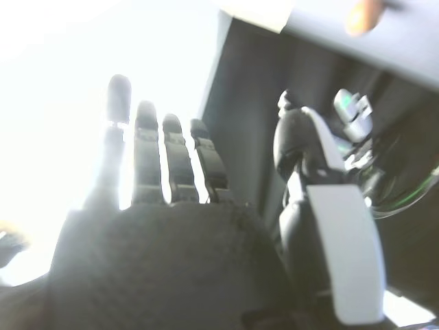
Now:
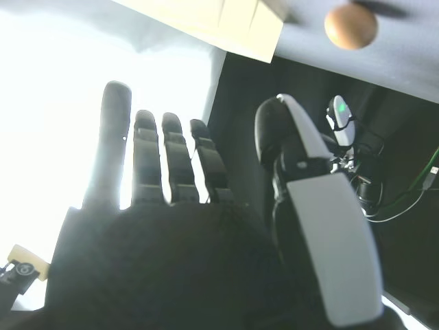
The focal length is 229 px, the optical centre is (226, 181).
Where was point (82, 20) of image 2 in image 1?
out of view
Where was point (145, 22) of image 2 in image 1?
out of view
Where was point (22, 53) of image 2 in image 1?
out of view
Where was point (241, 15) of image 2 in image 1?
out of view
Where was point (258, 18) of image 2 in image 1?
out of view
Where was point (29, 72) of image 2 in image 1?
out of view
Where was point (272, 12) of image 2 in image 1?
out of view
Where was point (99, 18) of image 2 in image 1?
out of view
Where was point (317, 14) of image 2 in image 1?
out of view
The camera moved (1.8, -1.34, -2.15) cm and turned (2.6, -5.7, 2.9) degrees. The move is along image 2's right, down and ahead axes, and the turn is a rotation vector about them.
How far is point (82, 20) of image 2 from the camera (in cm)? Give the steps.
Same point in image 1: out of view, so can't triangulate
Estimated depth ≈ 56.0 cm
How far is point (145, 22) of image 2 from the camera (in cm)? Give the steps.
Same point in image 1: out of view, so can't triangulate
Estimated depth ≈ 66.9 cm
